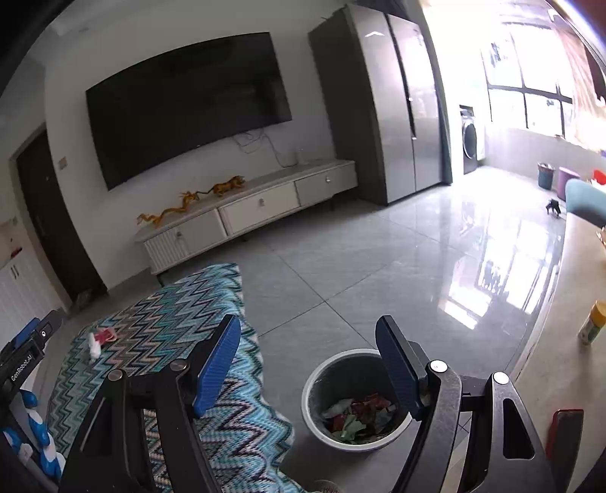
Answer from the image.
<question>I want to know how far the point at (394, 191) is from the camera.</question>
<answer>around 174.3 cm</answer>
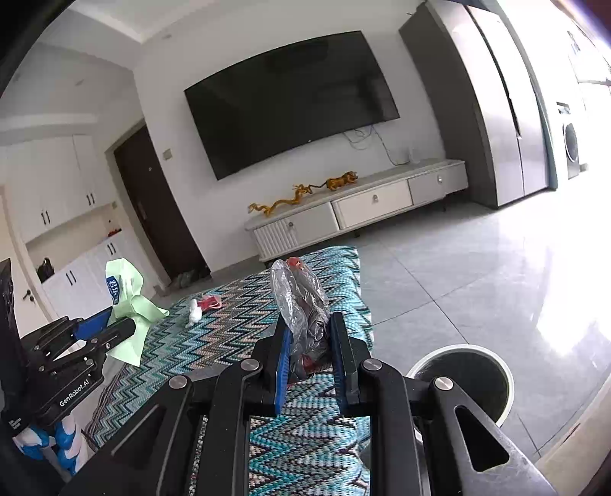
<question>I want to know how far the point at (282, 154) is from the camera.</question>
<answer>around 167.6 cm</answer>
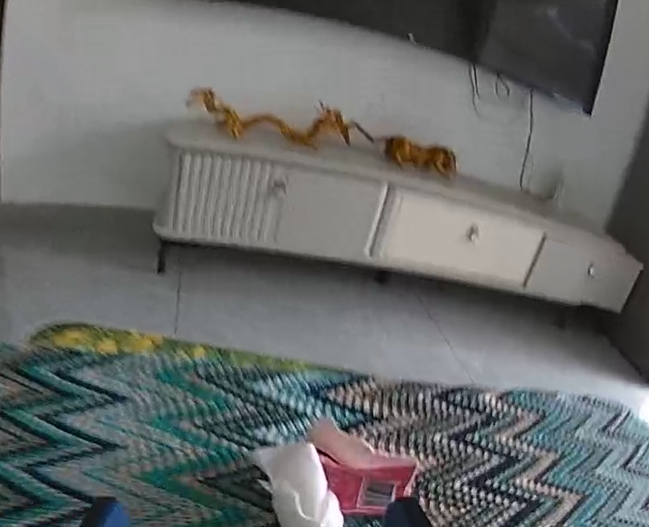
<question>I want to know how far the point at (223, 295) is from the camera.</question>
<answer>around 135.1 cm</answer>
